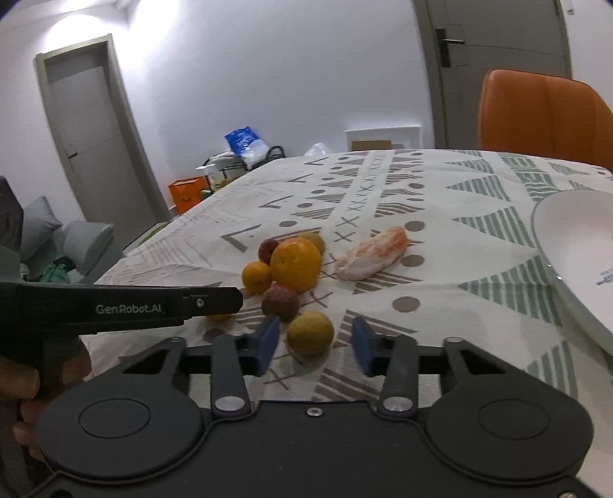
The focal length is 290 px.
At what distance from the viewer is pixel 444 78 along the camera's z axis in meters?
1.217

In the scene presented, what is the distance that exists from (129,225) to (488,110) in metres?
2.801

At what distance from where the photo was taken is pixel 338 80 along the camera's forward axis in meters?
1.464

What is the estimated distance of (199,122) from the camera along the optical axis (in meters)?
2.000

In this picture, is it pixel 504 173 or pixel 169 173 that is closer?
pixel 504 173

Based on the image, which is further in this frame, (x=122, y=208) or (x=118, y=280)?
(x=122, y=208)

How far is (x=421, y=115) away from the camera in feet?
4.601

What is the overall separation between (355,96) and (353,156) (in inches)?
50.37

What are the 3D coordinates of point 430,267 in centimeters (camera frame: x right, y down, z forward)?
(8.6, 1.1, 20.1)

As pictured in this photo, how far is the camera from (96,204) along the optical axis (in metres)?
1.942

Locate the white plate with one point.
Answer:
[575, 245]

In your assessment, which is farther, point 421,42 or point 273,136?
point 273,136

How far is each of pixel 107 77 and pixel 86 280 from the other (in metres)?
1.954

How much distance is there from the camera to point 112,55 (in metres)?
1.585

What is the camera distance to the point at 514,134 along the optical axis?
1.618ft

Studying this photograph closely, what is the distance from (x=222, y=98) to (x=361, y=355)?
2183 millimetres

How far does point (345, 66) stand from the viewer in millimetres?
1395

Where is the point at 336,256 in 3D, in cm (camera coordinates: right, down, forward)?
(1.8, 0.3, 23.9)
